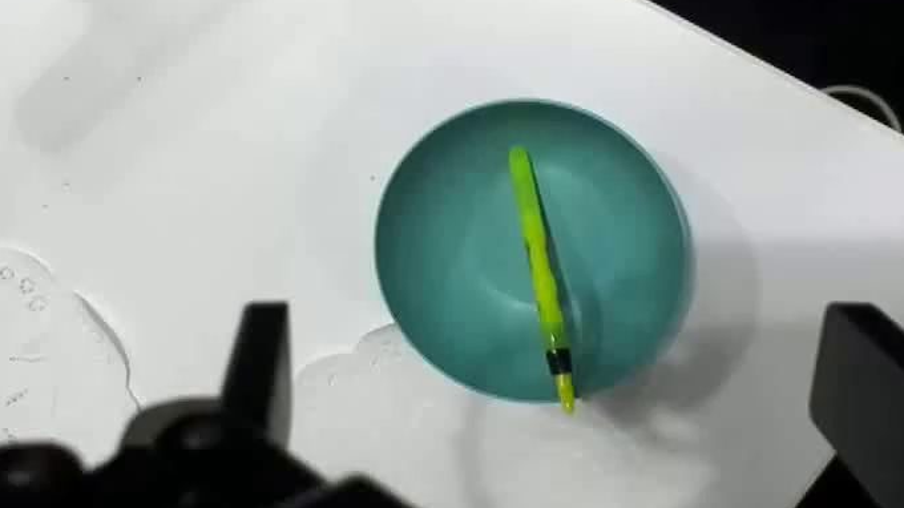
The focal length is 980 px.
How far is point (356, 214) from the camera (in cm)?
62.2
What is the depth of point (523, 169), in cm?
58.0
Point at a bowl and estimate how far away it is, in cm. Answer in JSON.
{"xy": [439, 253], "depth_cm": 60.6}
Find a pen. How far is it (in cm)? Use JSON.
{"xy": [536, 253], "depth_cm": 57.0}
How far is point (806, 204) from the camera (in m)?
0.555
